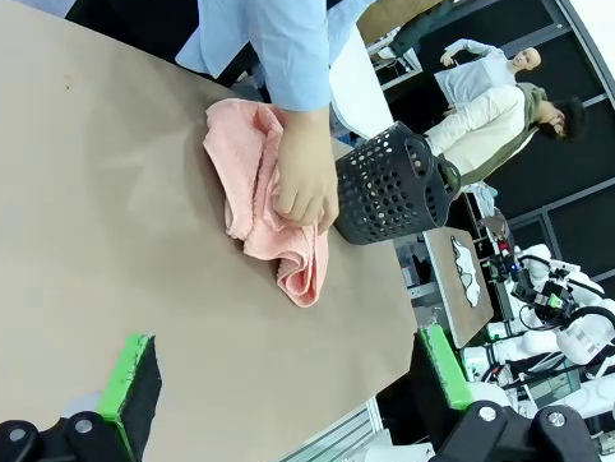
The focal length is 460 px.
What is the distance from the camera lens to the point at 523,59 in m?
2.816

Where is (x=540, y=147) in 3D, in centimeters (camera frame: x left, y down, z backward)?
(-246.5, -85.7, -440.4)

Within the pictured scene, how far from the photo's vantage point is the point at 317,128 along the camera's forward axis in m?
0.577

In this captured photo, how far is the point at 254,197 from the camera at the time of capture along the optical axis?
26.54 inches

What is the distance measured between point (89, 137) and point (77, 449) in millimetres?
468

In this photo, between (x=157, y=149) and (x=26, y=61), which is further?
(x=157, y=149)

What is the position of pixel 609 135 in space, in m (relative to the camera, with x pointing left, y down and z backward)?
(-3.135, -0.945, -4.005)

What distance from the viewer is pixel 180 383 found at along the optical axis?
0.481m

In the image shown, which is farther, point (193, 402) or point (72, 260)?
point (193, 402)

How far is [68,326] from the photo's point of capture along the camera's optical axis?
1.271 ft

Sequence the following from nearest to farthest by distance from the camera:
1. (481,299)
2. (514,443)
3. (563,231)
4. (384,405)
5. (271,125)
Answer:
(514,443)
(271,125)
(384,405)
(481,299)
(563,231)

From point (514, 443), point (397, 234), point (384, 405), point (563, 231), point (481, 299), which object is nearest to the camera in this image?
point (514, 443)

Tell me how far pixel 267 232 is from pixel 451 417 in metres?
0.569

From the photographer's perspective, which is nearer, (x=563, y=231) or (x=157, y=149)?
(x=157, y=149)

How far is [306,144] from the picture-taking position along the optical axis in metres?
0.580

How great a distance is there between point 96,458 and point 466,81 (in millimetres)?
3316

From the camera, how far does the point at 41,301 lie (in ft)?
1.217

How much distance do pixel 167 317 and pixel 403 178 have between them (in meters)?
0.517

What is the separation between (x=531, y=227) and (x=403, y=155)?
422.3 cm

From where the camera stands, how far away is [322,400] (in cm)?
70.7

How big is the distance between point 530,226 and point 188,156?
4.591m

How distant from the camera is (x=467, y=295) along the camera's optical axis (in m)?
2.378

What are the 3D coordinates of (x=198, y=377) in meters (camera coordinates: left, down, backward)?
(0.125, 0.170, -0.507)
